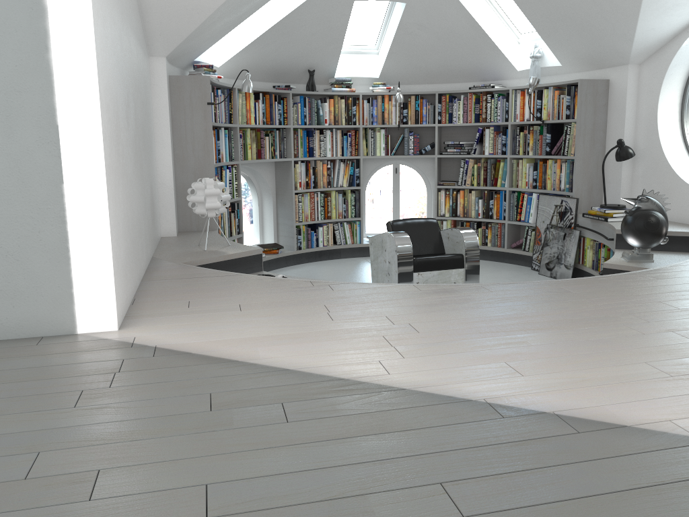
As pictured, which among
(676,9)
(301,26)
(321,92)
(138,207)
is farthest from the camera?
(321,92)

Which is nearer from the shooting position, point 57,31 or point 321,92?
point 57,31

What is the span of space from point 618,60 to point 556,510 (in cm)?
559

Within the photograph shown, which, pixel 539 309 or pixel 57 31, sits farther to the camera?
pixel 539 309

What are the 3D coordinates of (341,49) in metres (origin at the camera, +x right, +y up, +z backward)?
(-0.04, 2.22, -6.93)

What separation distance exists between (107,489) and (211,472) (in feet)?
0.77

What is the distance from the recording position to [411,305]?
2.88 meters

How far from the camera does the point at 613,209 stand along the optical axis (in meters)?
5.65

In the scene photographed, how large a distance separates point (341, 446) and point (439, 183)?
6151 mm

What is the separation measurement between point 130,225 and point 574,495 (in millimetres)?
2532

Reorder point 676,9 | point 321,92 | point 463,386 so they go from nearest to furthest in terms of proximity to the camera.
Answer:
1. point 463,386
2. point 676,9
3. point 321,92

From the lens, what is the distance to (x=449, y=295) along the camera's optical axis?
9.97 feet

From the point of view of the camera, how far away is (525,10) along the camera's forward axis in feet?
19.4

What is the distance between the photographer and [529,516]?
4.14 feet

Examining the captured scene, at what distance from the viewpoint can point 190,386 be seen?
6.44ft

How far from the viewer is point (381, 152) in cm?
752

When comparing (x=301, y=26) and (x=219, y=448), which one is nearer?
(x=219, y=448)

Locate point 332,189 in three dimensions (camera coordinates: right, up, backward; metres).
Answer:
(-0.15, 0.63, -7.37)

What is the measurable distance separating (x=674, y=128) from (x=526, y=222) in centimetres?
183

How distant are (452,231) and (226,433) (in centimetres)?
424

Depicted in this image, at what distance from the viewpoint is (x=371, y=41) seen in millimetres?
19857

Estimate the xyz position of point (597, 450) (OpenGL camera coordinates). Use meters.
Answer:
(0.65, -0.54, -1.52)

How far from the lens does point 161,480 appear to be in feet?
4.64
